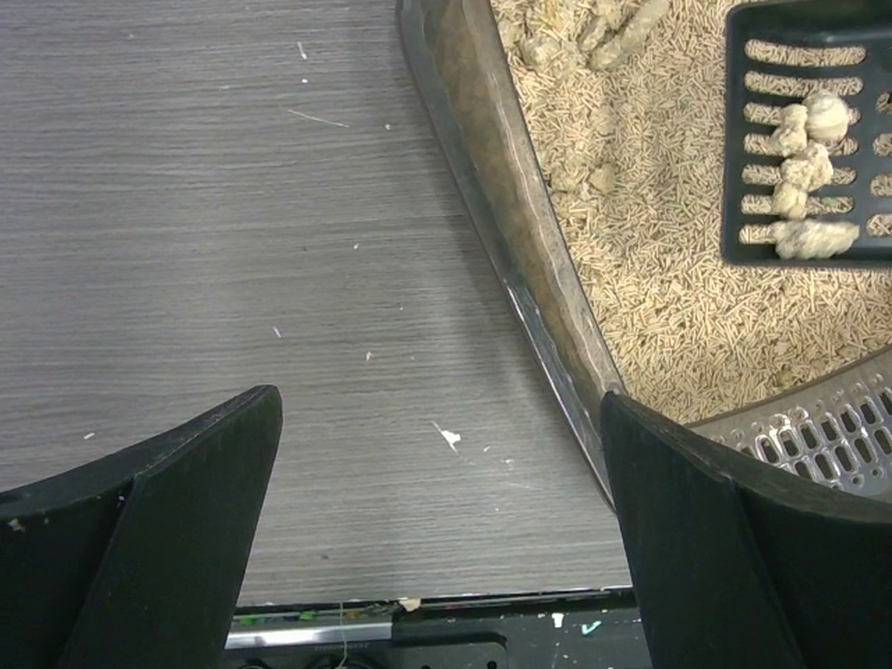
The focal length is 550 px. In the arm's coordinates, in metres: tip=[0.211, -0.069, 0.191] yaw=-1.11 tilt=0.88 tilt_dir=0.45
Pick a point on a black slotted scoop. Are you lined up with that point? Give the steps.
Black slotted scoop: pixel (823, 27)
Where the gripper would land if it went straight down: (434, 365)
Gap right in the picture ≈ 0.141 m
Gap up in the picture ≈ 0.133 m
Picture right, in the arm's axes = (cos(yaw), sin(yaw)) = (cos(-1.11), sin(-1.11)) = (0.445, -0.896)
Picture up, in the arm's axes = (-sin(yaw), cos(yaw)) = (0.896, 0.445)
Move = gap right · picture right + gap up · picture up = 0.141 · (0.445, -0.896) + 0.133 · (0.896, 0.445) = (0.182, -0.067) m
New position = tip + move = (0.211, -0.069) + (0.182, -0.067) = (0.393, -0.136) m
Length of the move = √(0.182² + (-0.067)²) = 0.194 m
Lined up (within 0.02 m)? 0.194 ≥ 0.02, so no
